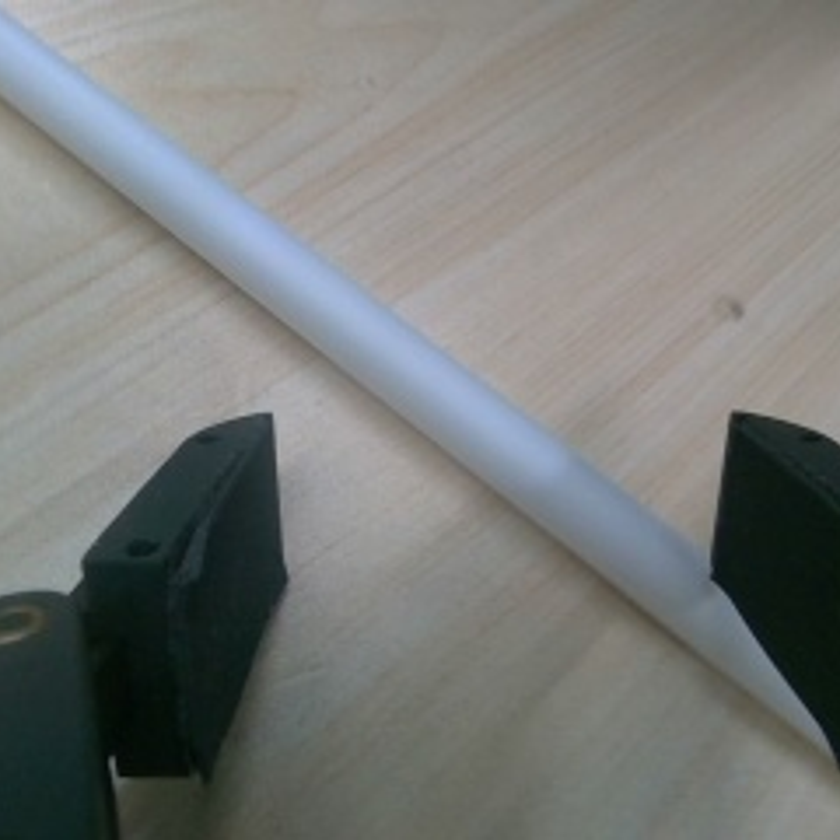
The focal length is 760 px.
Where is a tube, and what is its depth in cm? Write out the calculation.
Location: (351, 323)
Opposite edges: (352, 376), (398, 319)
Apparent size = √((398 − 352)² + (376 − 319)²) = 73 px
Actual size ≈ 1.2 cm
Depth = focal length × actual size ÷ apparent size = 760 × 1.2 ÷ 73 = 12.5 cm
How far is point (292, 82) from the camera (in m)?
0.150
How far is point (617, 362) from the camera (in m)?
0.137
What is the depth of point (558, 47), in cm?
17.3
